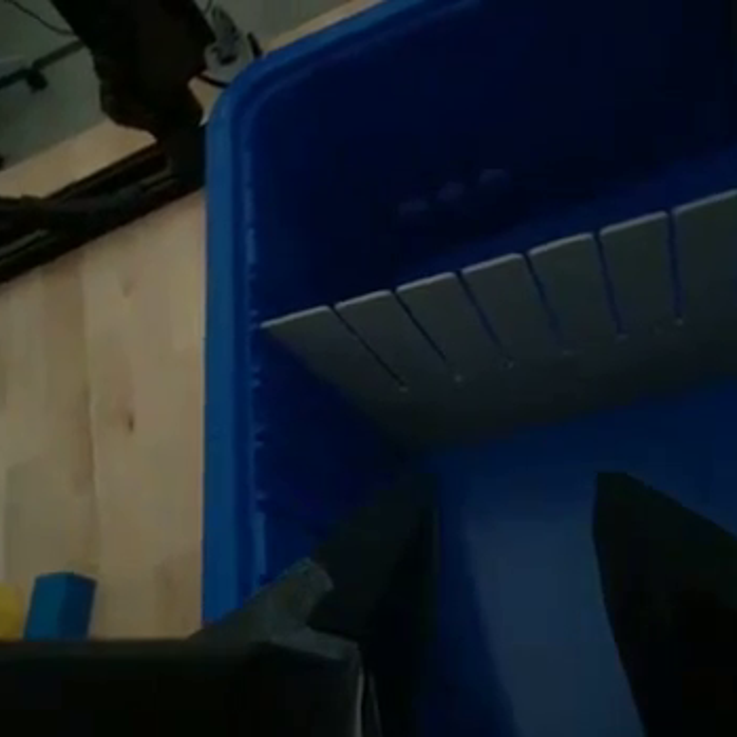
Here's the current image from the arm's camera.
### Along the direction of approach, how far does the grey divider sheet seen at (533, 338) lie ahead of the tips?
1. 10.8 cm 2. 21.6 cm
2.

### Is the grey divider sheet seen at (533, 338) further left than the gripper is?
1. No 2. Yes
1.

